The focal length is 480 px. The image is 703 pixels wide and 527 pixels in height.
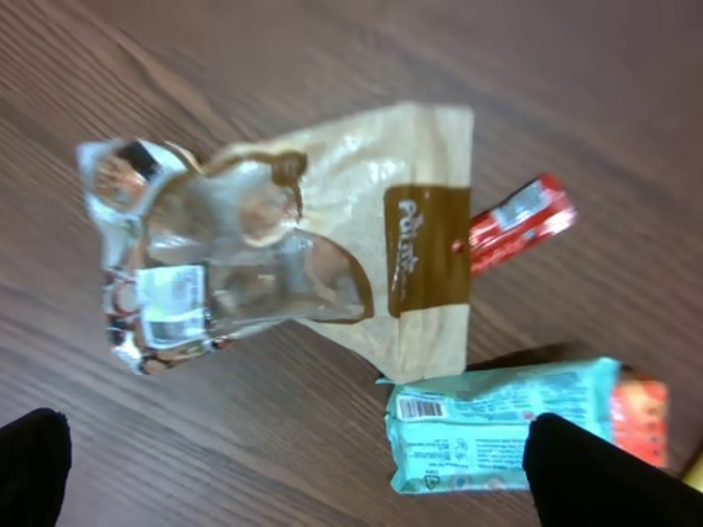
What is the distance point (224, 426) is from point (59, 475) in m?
0.229

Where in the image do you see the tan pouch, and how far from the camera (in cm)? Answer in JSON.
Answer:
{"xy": [400, 249], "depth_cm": 25.6}

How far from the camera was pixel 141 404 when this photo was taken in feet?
0.974

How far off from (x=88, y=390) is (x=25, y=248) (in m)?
0.100

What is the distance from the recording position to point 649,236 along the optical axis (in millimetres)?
309

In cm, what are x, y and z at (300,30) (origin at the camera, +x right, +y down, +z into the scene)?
(-3.0, -13.7, 27.4)

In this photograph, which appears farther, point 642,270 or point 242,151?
point 642,270

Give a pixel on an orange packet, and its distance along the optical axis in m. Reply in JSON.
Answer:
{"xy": [640, 410], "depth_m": 0.294}

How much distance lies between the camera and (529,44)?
11.30 inches

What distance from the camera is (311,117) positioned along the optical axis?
28.2cm

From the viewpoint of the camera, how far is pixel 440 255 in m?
0.274

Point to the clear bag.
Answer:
(204, 264)

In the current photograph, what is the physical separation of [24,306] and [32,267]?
0.027 m

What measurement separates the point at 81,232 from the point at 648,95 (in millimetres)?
351

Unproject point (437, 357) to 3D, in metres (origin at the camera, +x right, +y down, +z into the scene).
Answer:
(0.050, 0.056, 0.289)

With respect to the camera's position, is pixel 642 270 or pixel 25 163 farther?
pixel 642 270

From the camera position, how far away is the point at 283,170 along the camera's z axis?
260mm

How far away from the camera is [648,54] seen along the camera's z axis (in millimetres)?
294

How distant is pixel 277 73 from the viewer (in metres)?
0.276

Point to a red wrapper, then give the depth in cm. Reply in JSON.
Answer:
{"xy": [517, 226], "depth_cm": 29.0}

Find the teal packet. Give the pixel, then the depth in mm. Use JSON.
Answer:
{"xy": [503, 426], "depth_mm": 281}

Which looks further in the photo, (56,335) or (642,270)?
(642,270)
